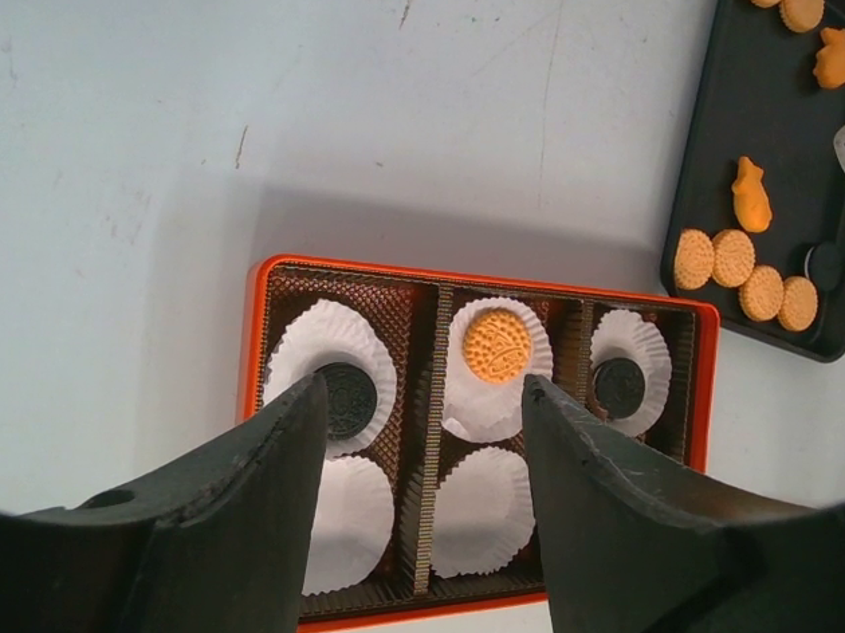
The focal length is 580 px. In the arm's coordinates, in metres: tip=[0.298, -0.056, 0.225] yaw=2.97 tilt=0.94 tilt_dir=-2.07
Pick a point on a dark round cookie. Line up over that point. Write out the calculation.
Dark round cookie: at (353, 398)
Spot straight below the gripper: (289, 345)
Gap right in the picture ≈ 0.038 m
Gap up in the picture ≈ -0.034 m
Picture right, in the arm's axes = (cos(yaw), sin(yaw)) = (cos(2.97), sin(2.97)) = (-0.985, 0.171)
Picture up, in the arm's axes = (-sin(yaw), cos(yaw)) = (-0.171, -0.985)
Move = gap right × picture right + gap up × picture up = 0.038 × (-0.985, 0.171) + (-0.034) × (-0.171, -0.985) = (-0.032, 0.040) m
Target = tip + move = (0.298, -0.056) + (-0.032, 0.040) = (0.266, -0.016) m
Distance to move = √((-0.032)² + 0.040²) = 0.051 m
Lined up before moving (within 0.02 m)? 0.051 ≥ 0.02, so no
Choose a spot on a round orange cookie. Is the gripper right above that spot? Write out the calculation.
Round orange cookie: at (495, 342)
Spot straight below the gripper: (289, 345)
Gap right in the picture ≈ 0.135 m
Gap up in the picture ≈ -0.002 m
Picture right, in the arm's axes = (cos(yaw), sin(yaw)) = (cos(2.97), sin(2.97)) = (-0.985, 0.171)
Picture up, in the arm's axes = (-sin(yaw), cos(yaw)) = (-0.171, -0.985)
Move = gap right × picture right + gap up × picture up = 0.135 × (-0.985, 0.171) + (-0.002) × (-0.171, -0.985) = (-0.133, 0.025) m
Target = tip + move = (0.298, -0.056) + (-0.133, 0.025) = (0.165, -0.031) m
Distance to move = √((-0.133)² + 0.025²) = 0.135 m
Lined up (within 0.02 m)? 0.135 ≥ 0.02, so no
